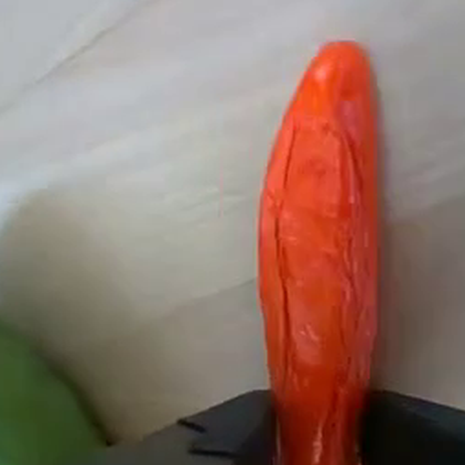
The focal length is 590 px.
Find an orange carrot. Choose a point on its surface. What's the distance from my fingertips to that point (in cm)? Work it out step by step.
Where the fingertips would meet: pixel (312, 423), depth: about 11.0 cm
Orange carrot: pixel (319, 200), depth: about 8.6 cm
Forward = object depth - fingertip depth = 8.6 - 11.0 = -2.4 cm
Right of the fingertips: about -0.1 cm
Down from the fingertips: about -3.6 cm
Distance = sqrt(forward^2 + right^2 + down^2) = sqrt((-2.4)^2 + (-0.1)^2 + (-3.6)^2) = 4.3 cm
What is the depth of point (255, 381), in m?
0.113
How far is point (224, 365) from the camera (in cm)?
11.3
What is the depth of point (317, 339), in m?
0.091
